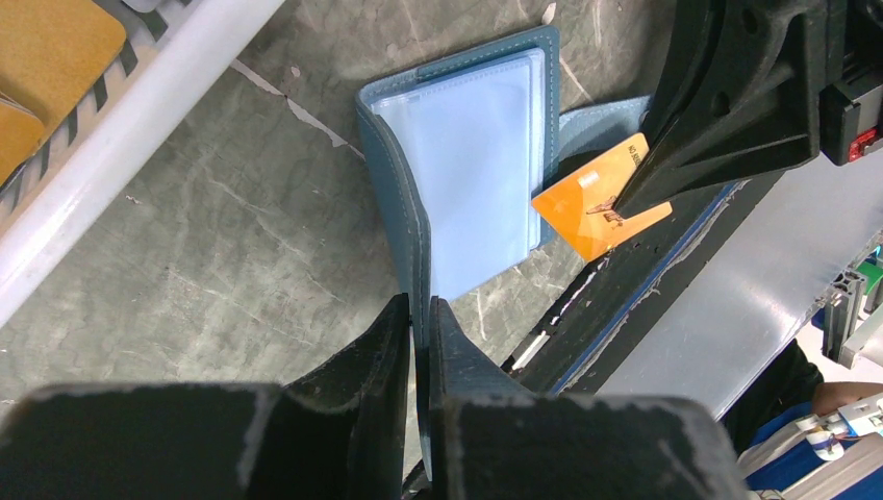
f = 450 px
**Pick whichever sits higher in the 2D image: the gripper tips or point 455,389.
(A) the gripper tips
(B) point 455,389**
A

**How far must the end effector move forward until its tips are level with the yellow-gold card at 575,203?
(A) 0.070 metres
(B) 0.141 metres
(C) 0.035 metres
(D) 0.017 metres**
A

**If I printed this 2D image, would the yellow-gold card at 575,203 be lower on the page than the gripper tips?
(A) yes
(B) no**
B

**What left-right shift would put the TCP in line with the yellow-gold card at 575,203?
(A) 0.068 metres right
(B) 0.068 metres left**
A

